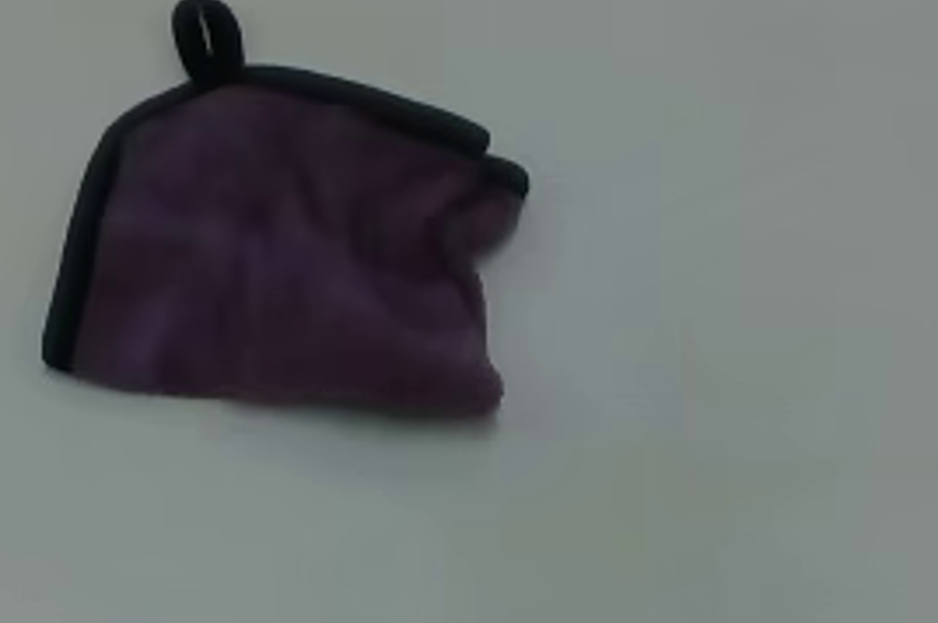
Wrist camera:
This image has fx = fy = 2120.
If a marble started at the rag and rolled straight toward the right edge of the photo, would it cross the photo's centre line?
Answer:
yes
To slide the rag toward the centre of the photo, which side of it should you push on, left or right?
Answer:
left
